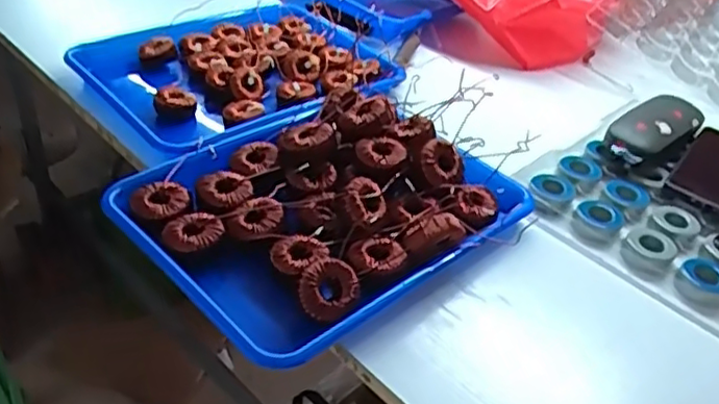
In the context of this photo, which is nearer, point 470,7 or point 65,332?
point 470,7

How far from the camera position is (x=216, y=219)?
0.58 m

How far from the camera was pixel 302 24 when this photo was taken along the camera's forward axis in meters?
0.89

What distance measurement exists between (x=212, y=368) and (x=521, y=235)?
35.66 inches

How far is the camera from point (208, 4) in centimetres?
96.4

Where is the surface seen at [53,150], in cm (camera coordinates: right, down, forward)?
(-77.0, -13.0, 172.8)

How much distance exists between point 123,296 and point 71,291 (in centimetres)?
12.0

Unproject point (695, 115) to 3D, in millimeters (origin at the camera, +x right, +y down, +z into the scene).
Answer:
(371, -96, 758)

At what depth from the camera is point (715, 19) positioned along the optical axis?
1.01 meters

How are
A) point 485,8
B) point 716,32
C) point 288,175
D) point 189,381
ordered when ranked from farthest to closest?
point 189,381, point 716,32, point 485,8, point 288,175

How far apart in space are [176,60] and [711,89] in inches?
26.23

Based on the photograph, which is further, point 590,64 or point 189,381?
point 189,381

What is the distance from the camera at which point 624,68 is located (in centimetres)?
95.8

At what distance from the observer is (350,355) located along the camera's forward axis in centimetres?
51.6

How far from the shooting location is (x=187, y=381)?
4.412ft

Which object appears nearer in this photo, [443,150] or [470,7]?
[443,150]

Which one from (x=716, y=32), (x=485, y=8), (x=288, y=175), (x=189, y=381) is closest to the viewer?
(x=288, y=175)

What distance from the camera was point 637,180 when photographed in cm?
72.4

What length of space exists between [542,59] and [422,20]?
0.18 metres

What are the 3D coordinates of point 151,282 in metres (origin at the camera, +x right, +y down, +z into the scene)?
(-0.415, 0.161, 1.370)

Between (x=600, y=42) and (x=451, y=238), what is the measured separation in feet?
1.85

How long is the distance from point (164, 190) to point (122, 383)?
3.020ft

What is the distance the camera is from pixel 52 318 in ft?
4.74
